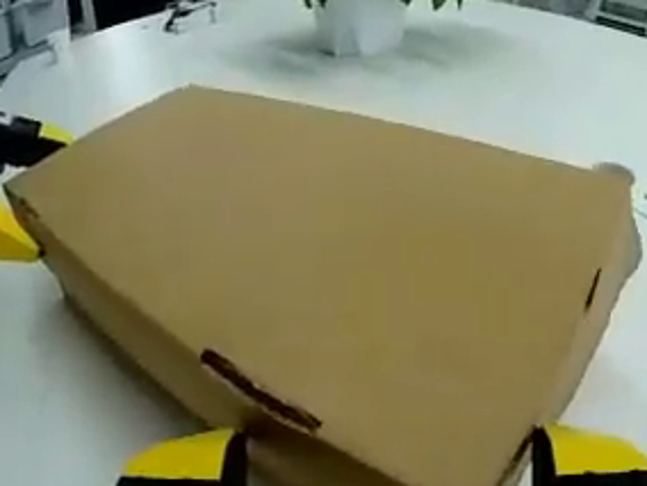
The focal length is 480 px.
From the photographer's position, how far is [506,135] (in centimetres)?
40.9

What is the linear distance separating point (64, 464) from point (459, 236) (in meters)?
0.211

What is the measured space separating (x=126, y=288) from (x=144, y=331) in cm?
1.5

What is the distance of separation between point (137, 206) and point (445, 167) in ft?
0.412

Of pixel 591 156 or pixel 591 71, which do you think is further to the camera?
pixel 591 71

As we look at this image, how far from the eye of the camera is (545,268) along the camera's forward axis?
128mm

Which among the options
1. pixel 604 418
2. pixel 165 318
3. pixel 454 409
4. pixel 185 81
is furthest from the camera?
pixel 185 81

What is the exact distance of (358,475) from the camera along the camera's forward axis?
0.099 m

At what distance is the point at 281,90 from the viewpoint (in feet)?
1.897

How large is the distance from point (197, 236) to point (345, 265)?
57 mm

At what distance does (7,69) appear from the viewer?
5.924 ft

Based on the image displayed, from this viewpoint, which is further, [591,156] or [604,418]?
[591,156]

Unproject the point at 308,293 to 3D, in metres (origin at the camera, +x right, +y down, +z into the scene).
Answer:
(-0.004, 0.014, 0.135)

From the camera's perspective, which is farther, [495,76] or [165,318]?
[495,76]

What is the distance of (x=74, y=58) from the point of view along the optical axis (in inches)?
43.06

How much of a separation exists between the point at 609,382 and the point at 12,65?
246.3cm

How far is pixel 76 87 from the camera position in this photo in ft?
2.588

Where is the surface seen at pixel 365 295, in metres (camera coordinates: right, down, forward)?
(0.011, 0.014, 0.131)

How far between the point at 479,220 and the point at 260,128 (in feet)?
0.410

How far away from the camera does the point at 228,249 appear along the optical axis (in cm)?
15.7

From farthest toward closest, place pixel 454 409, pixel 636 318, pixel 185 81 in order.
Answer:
pixel 185 81
pixel 636 318
pixel 454 409

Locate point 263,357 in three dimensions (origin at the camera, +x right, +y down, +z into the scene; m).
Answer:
(-0.016, 0.029, 0.119)

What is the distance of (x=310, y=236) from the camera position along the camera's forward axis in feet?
0.511
